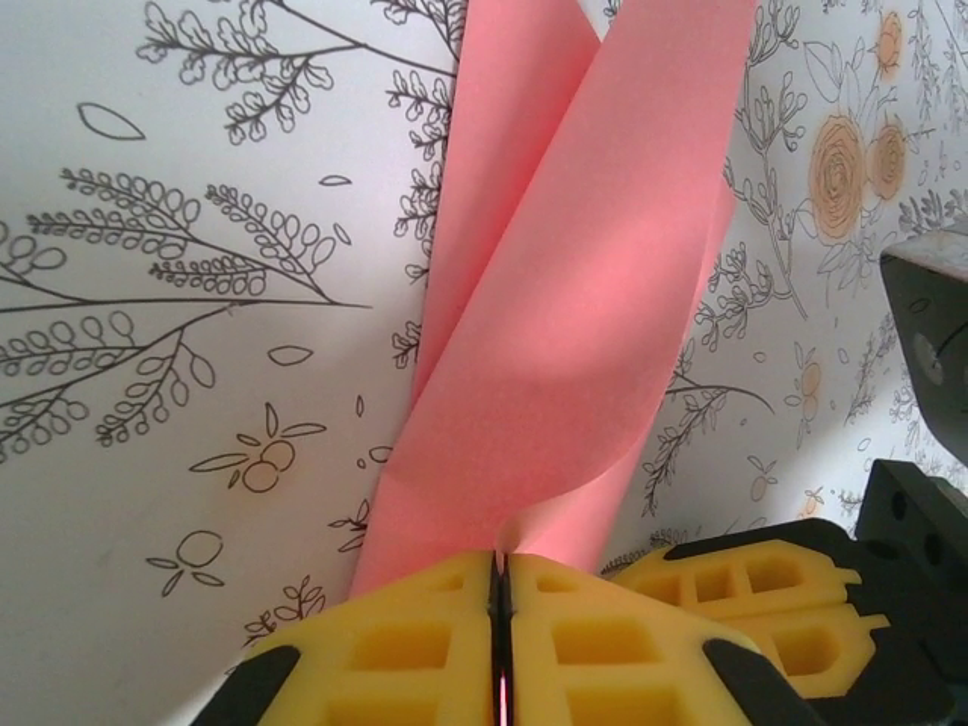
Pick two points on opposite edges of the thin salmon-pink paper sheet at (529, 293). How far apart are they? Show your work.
Real size ≈ 5.0 cm
Edges: (429, 273), (689, 326)
Size in the image = √((689 − 429)² + (326 − 273)²) = 265 px
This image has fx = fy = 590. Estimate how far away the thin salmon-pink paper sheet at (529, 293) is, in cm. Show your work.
Depth = focal length × real size / size in the image = 590 × 5.0 / 265 = 11.1 cm
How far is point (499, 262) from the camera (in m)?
0.101
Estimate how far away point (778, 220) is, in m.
0.169
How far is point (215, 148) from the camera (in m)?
0.080
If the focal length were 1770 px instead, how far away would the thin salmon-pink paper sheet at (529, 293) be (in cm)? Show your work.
Depth = focal length × real size / size in the image = 1770 × 5.0 / 265 = 33.4 cm
